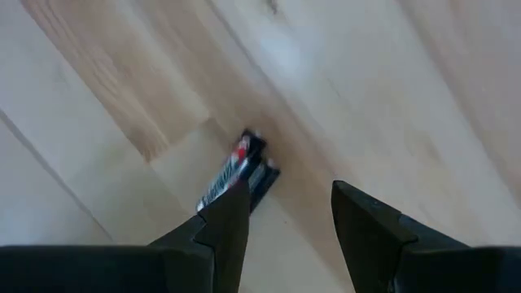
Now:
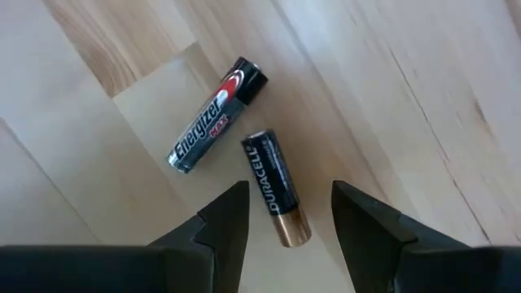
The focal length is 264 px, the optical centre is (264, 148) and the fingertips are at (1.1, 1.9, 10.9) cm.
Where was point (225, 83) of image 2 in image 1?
[236, 150]
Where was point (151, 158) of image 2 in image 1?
[182, 207]
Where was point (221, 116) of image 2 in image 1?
[235, 174]
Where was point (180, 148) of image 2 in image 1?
[206, 200]
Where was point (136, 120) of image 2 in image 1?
[169, 180]
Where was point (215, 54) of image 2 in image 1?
[227, 124]
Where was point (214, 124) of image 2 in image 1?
[229, 179]
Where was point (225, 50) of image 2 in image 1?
[234, 121]
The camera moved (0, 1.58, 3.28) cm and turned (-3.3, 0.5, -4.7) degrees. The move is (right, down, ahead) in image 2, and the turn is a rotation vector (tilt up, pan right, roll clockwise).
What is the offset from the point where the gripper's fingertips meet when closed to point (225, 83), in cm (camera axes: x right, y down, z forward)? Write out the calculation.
Match in image 1: (236, 150)
Lens distortion: small
Without the rotation = (236, 150) rotated by (3.3, -0.5, 4.7) degrees = (234, 132)
Disparity in y = 132 − 83 = 49 px
Pixels from centre = 132 − 148 = -16 px
Depth = (focal length × move down − pixels from centre × move ahead) ÷ disparity = (264 × 1.58 − (-16) × 3.28) ÷ 49 = (417.12 − (-52.48)) ÷ 49 = 469.6 ÷ 49 = 9.6 cm
Right of the camera = (x − centre x) × depth ÷ focal length = (225 − 264) × 9.6 ÷ 264 = -1.4 cm
Down from the camera = (y − centre y) × depth ÷ focal length = (83 − 148) × 9.6 ÷ 264 = -2.4 cm
Offset = (right, down, depth) − fingertips = (-1.4, -2.4, 9.6) − (1.1, 1.9, 10.9) = (-2.5, -4.3, -1.3) cm
Between the fingers? no
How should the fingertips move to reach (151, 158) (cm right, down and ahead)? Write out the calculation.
Match in image 1: (182, 207)
Lens distortion: small
Without the rotation = (182, 207) rotated by (3.3, -0.5, 4.7) degrees = (176, 184)
Disparity in y = 184 − 158 = 26 px
Pixels from centre = 184 − 148 = 36 px
Depth = (focal length × move down − pixels from centre × move ahead) ÷ disparity = (264 × 1.58 − 36 × 3.28) ÷ 26 = (417.12 − 118.08) ÷ 26 = 299.04 ÷ 26 = 11.5 cm
Right of the camera = (x − centre x) × depth ÷ focal length = (151 − 264) × 11.5 ÷ 264 = -4.9 cm
Down from the camera = (y − centre y) × depth ÷ focal length = (158 − 148) × 11.5 ÷ 264 = 0.4 cm
Offset = (right, down, depth) − fingertips = (-4.9, 0.4, 11.5) − (1.1, 1.9, 10.9) = (-6.0, -1.5, 0.6) cm
Between the fingers? no
